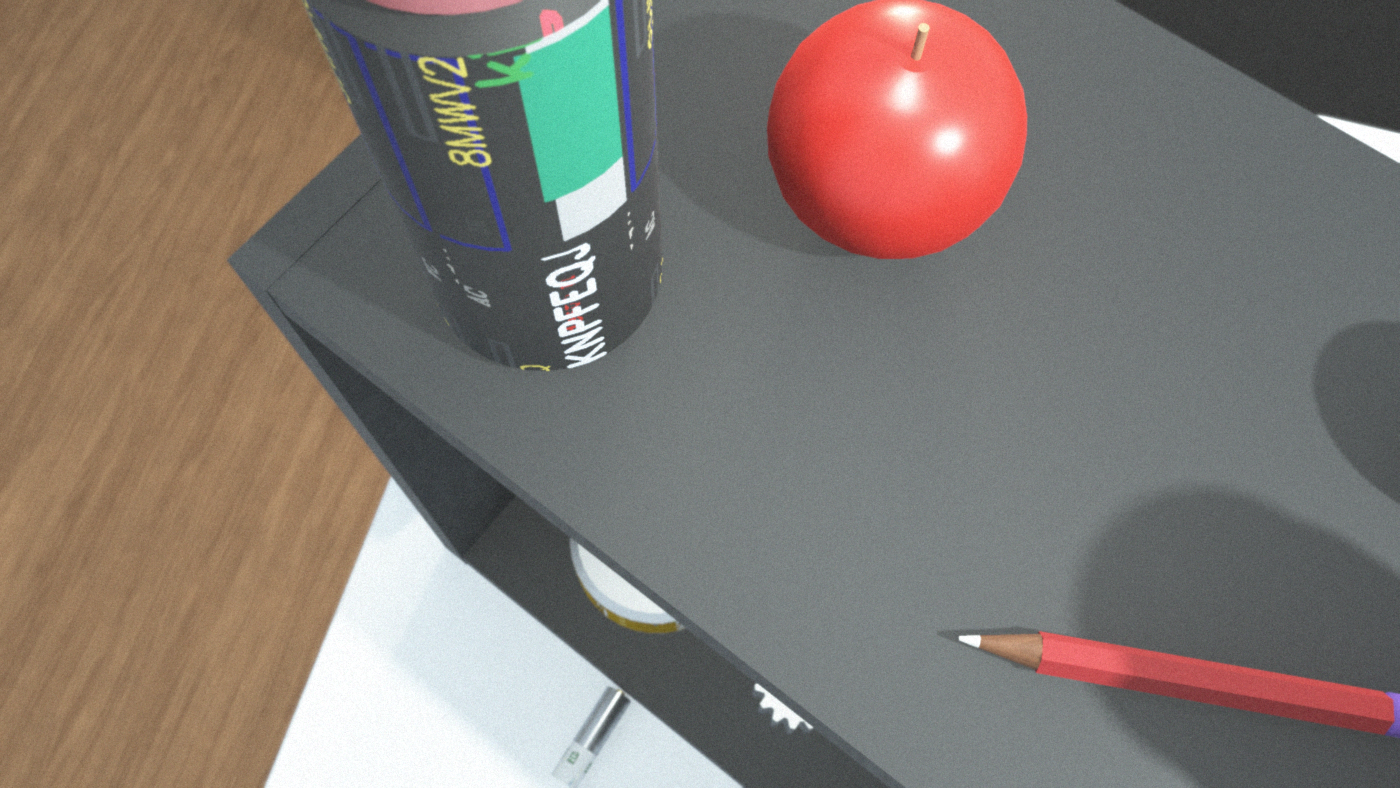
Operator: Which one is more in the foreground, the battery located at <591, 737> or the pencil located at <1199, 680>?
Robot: The pencil
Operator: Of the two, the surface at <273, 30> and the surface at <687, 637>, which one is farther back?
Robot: The surface at <273, 30>
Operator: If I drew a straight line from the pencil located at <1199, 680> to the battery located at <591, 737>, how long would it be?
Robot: 352 millimetres
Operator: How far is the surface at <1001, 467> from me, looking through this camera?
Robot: 302 millimetres
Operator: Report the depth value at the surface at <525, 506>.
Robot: 606 millimetres
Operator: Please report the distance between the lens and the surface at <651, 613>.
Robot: 551 millimetres
